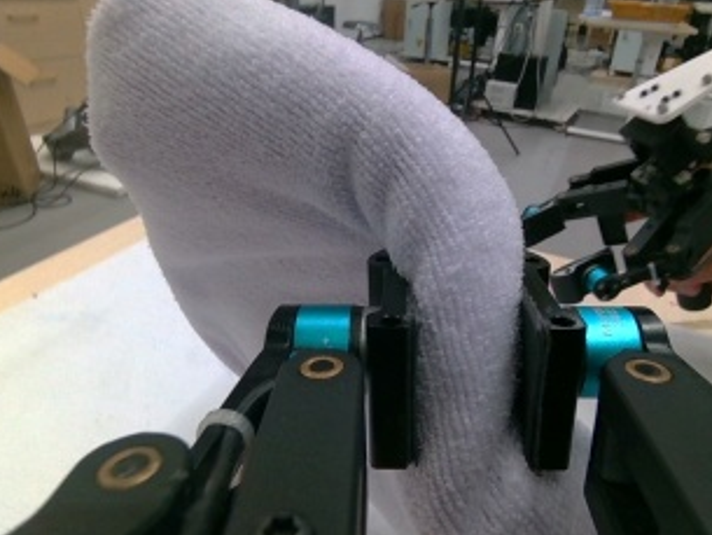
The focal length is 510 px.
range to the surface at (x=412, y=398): 8.0 cm
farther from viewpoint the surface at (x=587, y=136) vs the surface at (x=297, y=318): the surface at (x=587, y=136)
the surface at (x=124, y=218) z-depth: 193.3 cm
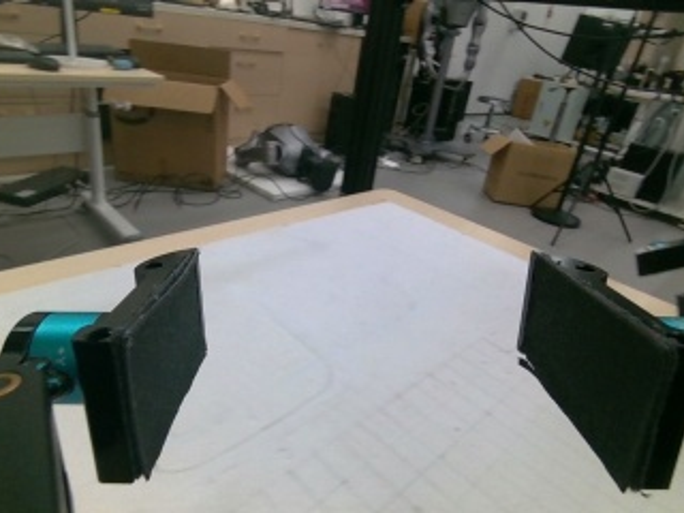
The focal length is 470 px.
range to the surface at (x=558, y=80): 368.6 cm
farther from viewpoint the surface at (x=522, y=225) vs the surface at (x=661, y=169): the surface at (x=661, y=169)
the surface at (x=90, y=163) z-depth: 177.5 cm
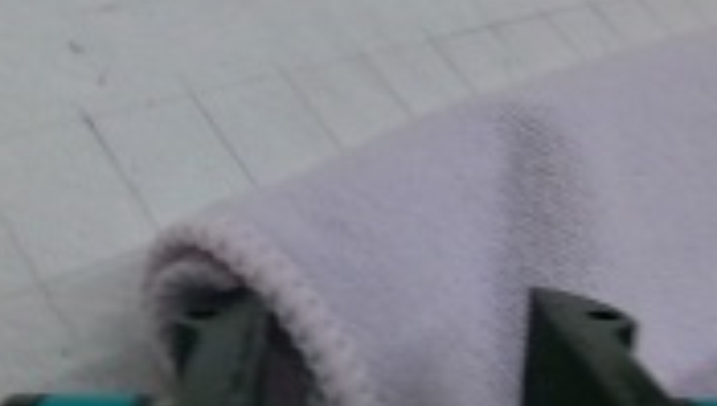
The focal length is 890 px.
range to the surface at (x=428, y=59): 18.2 cm
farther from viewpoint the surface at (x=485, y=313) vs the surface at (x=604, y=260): the surface at (x=604, y=260)
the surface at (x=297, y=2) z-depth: 17.5 cm
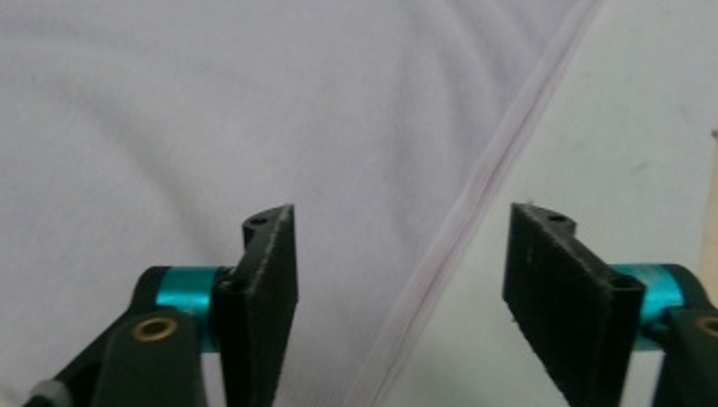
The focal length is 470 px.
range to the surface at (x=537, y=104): 20.2 cm
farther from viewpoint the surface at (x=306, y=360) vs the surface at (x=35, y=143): the surface at (x=35, y=143)
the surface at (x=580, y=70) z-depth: 21.6 cm
